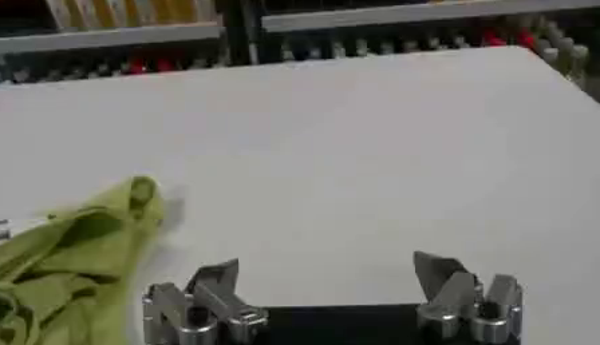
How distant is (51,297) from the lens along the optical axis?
293mm

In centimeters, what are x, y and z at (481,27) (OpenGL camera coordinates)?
(52.4, 41.8, -125.4)

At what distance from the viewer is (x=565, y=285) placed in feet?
0.956

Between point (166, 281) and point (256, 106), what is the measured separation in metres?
0.285

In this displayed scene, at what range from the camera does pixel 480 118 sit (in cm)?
49.0

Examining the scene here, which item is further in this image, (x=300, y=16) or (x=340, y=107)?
(x=300, y=16)

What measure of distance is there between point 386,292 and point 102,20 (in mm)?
1114

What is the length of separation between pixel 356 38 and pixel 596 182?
1023 millimetres

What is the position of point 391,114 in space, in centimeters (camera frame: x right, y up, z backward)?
(10.7, 6.8, -51.3)

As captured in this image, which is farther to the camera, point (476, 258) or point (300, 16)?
point (300, 16)

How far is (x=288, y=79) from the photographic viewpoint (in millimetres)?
619

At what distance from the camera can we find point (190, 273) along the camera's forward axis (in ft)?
1.091

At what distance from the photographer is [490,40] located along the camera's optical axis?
1180 millimetres

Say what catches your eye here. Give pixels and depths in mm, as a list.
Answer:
- shirt (12,294): 288 mm

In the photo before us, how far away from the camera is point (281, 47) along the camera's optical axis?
1261mm

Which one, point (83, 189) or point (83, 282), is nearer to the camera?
point (83, 282)

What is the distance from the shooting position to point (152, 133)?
522mm

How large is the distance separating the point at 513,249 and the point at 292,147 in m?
0.238
